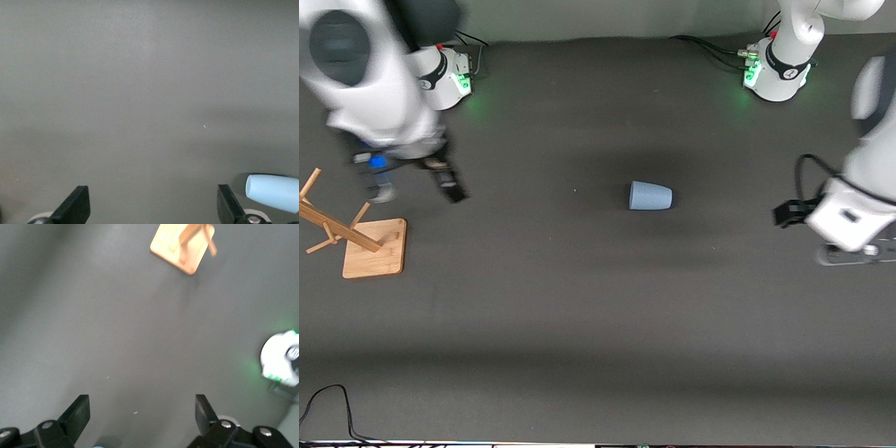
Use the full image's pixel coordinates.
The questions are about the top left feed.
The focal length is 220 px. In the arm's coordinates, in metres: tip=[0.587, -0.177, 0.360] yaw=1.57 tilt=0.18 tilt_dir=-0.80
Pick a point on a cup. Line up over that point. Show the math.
Cup: pixel (273, 193)
Where the gripper would land: (183, 109)
Error right in the picture ≈ 0.200 m
Error up in the picture ≈ -0.174 m
Picture right, in the arm's axes = (cos(yaw), sin(yaw)) = (cos(1.57), sin(1.57)) = (0.001, 1.000)
Picture up, in the arm's axes = (-sin(yaw), cos(yaw)) = (-1.000, 0.001)
Move = error right * picture right + error up * picture up = 0.200 * (0.001, 1.000) + (-0.174) * (-1.000, 0.001) = (0.174, 0.200) m
New position = tip + move = (0.587, -0.177) + (0.174, 0.200) = (0.761, 0.023) m
Length of the move = sqrt(0.174^2 + 0.200^2) = 0.265 m
Already lined up (within 0.02 m)? 0.265 >= 0.02, so no
